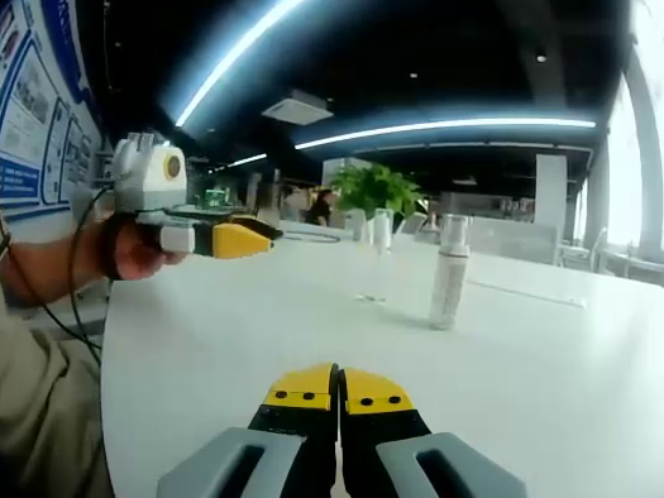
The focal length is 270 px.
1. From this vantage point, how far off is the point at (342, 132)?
181.5 inches.
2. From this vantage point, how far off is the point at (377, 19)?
72.0 inches.
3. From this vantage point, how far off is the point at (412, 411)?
2.8 inches.
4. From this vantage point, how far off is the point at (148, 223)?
7.9 inches.
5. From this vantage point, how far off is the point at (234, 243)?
8.1 inches.
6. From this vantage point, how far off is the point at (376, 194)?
36.9 inches.
